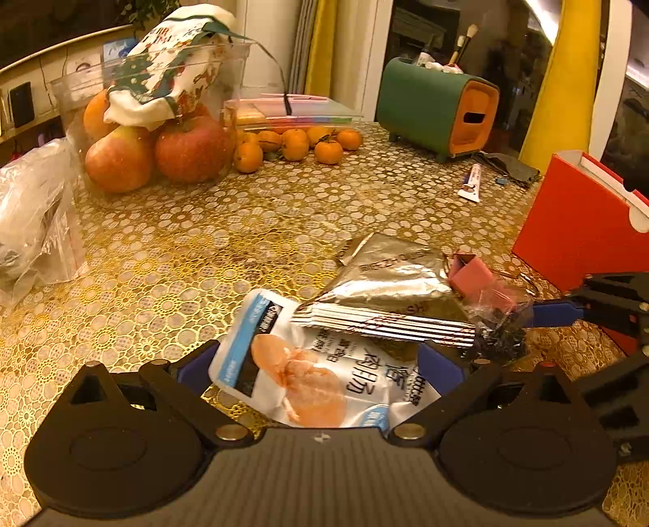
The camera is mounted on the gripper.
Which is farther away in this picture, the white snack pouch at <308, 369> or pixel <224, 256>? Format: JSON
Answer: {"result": "pixel <224, 256>"}
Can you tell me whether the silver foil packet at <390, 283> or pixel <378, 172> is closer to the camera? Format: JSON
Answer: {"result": "silver foil packet at <390, 283>"}
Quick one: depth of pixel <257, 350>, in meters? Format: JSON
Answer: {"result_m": 0.138}
